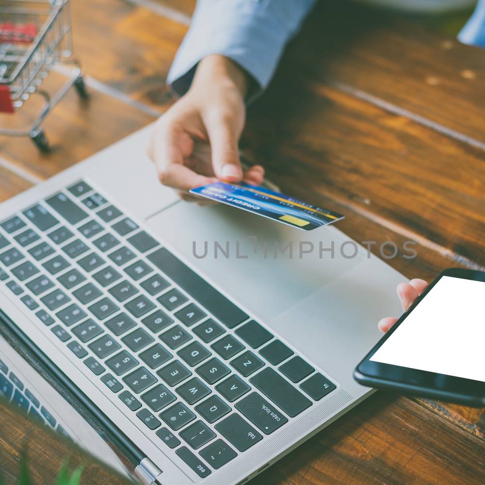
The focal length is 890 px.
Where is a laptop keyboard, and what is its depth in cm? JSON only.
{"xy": [149, 326], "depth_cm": 53.9}
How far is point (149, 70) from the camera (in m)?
0.74
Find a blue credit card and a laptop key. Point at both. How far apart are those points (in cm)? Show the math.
Blue credit card: at (269, 204), depth ≈ 56.0 cm
Laptop key: at (197, 288), depth ≈ 56.0 cm
Difference in the image plane ≈ 6.9 cm
Depth difference = 56.0 − 56.0 = 0.0 cm
Distance = √(difference in the image plane² + depth difference²) = √(6.9² + 0.0²) = 6.9 cm
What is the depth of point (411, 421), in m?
0.52
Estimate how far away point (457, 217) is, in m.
0.62
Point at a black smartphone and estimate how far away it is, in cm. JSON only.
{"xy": [458, 337], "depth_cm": 49.9}
